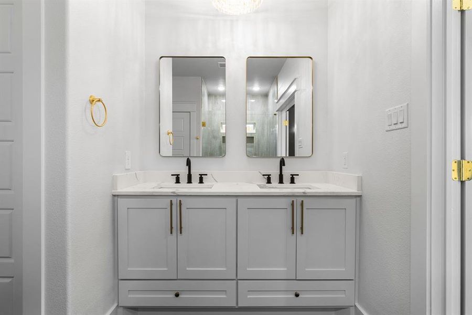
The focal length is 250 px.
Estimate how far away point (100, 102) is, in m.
1.391
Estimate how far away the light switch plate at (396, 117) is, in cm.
128.2
